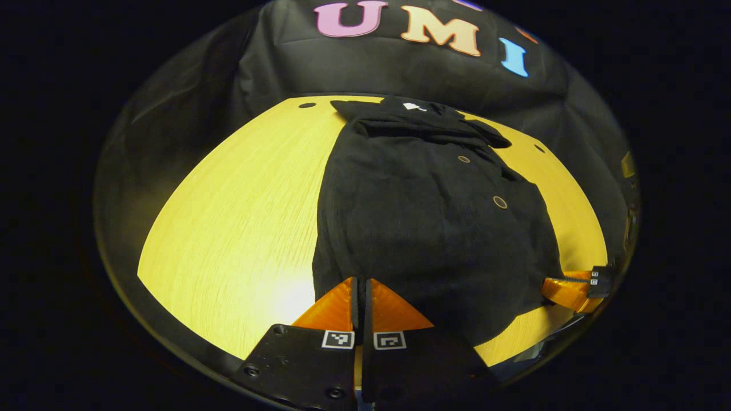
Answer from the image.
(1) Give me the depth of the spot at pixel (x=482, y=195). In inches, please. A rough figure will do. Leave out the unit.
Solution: 7
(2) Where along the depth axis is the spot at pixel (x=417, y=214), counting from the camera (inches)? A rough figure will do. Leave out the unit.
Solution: 7
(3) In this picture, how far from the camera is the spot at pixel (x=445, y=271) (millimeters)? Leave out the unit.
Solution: 129
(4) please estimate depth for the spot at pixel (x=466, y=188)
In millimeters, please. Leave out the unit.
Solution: 193
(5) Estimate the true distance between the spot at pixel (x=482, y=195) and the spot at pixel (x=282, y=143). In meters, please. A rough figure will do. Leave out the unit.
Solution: 0.31
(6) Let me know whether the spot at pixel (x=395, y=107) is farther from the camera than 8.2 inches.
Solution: Yes.
